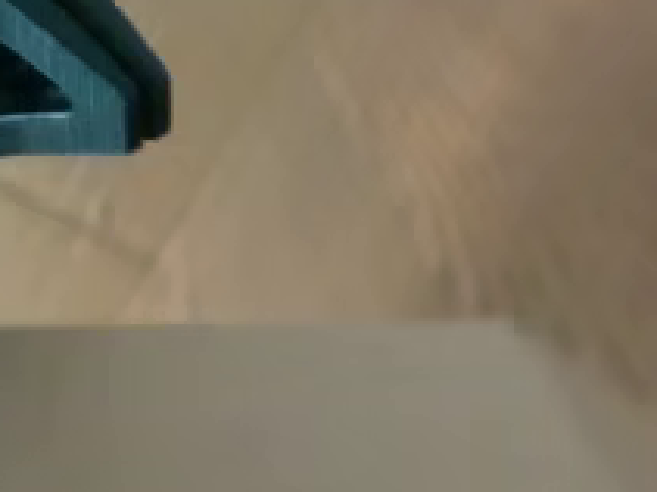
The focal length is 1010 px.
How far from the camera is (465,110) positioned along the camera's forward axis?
1.735 feet

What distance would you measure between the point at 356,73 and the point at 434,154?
0.566ft

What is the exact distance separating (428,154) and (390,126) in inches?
2.66

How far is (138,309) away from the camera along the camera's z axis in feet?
2.928

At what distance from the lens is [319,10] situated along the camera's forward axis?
830 mm

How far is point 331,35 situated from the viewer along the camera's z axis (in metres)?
0.774

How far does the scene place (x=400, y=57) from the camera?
63.6 centimetres

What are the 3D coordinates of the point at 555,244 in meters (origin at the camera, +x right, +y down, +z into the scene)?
(0.082, 0.001, 0.407)

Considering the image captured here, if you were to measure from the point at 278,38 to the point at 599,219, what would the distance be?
0.527 meters

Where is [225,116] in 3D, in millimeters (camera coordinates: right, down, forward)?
(-91, -110, 884)

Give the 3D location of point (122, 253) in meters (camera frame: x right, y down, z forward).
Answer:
(-0.186, 0.006, 0.905)

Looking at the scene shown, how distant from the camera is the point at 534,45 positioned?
0.502 metres

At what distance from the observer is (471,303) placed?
43.3 centimetres

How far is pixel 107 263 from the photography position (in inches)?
35.61

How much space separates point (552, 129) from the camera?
448mm
